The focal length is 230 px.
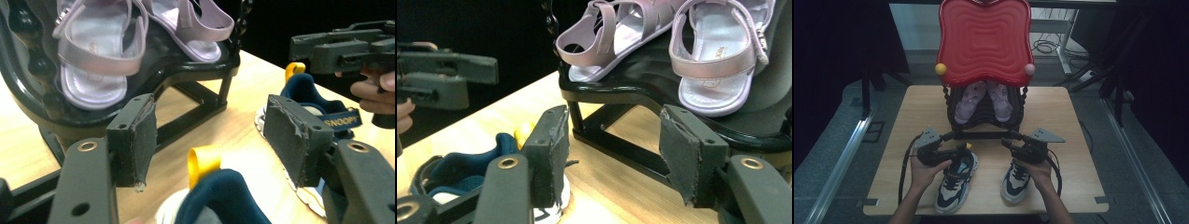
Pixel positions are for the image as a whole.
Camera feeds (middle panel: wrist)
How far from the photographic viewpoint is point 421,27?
0.91 m

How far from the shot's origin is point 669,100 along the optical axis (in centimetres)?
20.4

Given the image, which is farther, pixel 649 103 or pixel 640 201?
pixel 640 201

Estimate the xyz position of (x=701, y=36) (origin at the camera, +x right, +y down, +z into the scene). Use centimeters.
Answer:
(10.5, -7.3, 22.1)

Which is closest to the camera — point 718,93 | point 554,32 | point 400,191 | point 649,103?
point 718,93

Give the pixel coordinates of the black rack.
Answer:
[626,91]

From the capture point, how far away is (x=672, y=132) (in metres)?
0.09

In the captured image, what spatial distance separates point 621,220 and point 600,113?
18.5 cm

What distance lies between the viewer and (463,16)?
98.8 cm

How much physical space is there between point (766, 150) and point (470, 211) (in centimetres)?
17.4

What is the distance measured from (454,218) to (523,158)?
0.02 m

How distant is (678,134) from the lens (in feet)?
0.27

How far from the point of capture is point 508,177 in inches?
2.39

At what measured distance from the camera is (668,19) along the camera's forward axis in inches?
9.98

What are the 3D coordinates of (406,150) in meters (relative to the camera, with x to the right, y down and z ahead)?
(-0.355, 0.072, 0.427)

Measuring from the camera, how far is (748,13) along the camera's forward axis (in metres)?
0.16

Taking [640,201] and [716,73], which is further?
[640,201]

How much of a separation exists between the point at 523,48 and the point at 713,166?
127.1 centimetres
